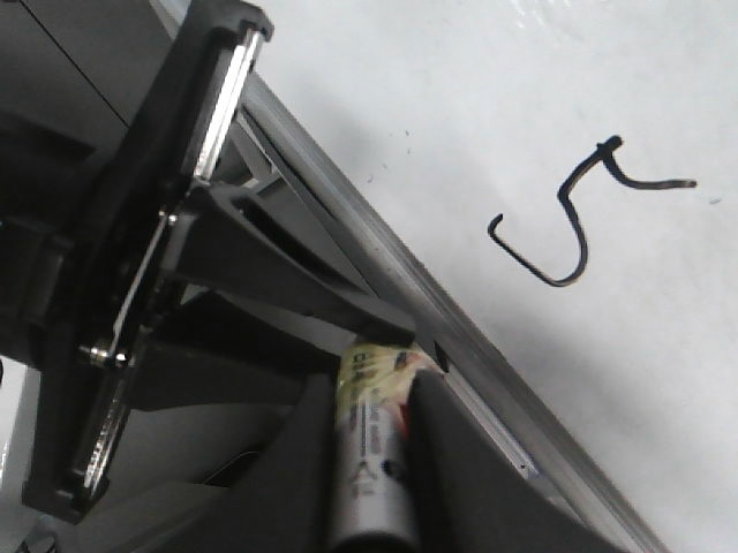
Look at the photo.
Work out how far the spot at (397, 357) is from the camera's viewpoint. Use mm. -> It's roughly 136 millimeters from the lens.
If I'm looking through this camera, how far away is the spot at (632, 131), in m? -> 0.189 meters.
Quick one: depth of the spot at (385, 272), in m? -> 0.274 meters, roughly.
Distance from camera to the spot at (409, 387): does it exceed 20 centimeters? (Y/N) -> N
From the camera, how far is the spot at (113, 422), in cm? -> Roughly 16.9 centimeters.
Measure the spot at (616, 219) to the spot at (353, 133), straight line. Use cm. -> approx 13.3 centimeters
